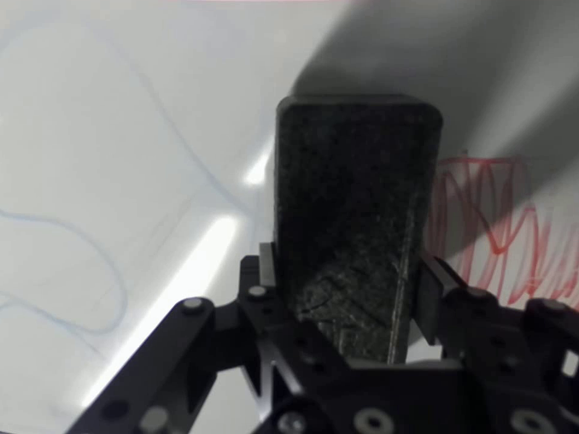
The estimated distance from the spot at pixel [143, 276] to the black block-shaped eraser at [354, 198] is 0.115 m.
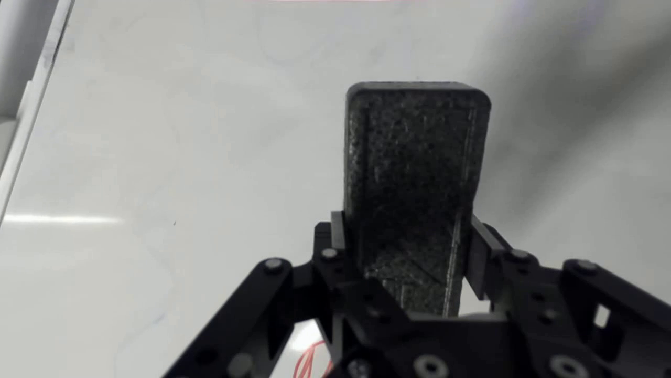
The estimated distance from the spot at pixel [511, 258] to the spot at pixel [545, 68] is 0.186 m.
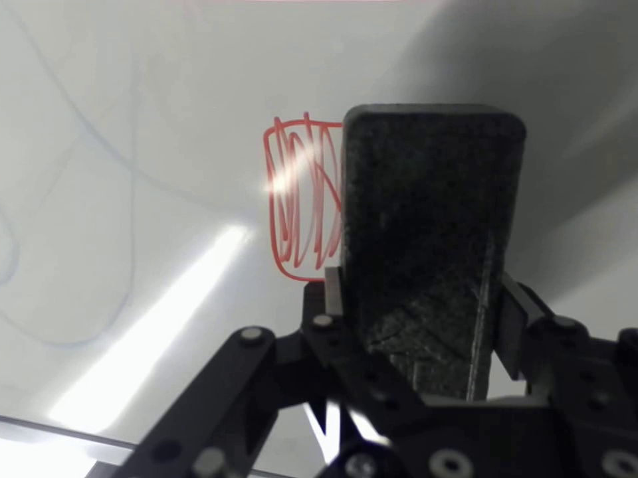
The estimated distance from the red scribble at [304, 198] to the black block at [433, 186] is 0.082 m.
